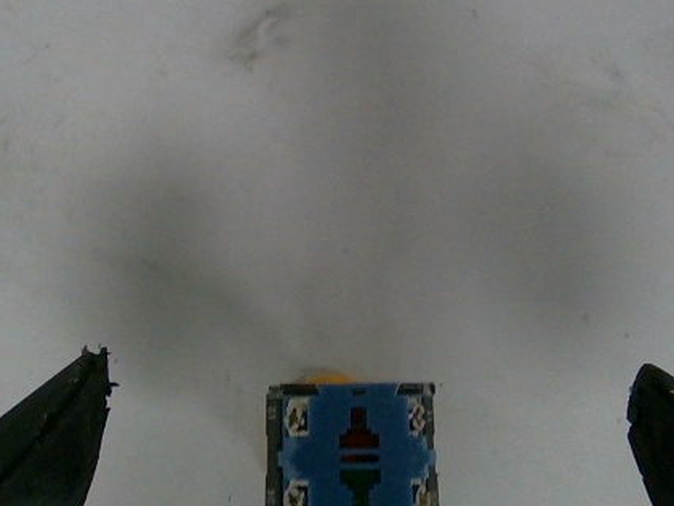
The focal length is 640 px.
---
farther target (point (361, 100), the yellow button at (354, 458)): point (361, 100)
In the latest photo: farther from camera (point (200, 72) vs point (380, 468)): point (200, 72)
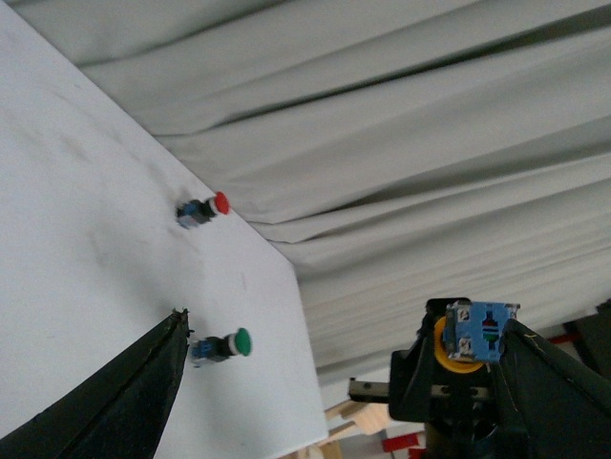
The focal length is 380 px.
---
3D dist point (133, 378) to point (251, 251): 0.772m
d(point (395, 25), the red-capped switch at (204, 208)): 0.358m
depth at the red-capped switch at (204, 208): 0.579m
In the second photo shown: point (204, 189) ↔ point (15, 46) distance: 0.358m
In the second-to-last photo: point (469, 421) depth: 0.204m
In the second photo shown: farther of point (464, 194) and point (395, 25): point (464, 194)
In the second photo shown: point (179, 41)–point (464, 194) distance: 0.671m
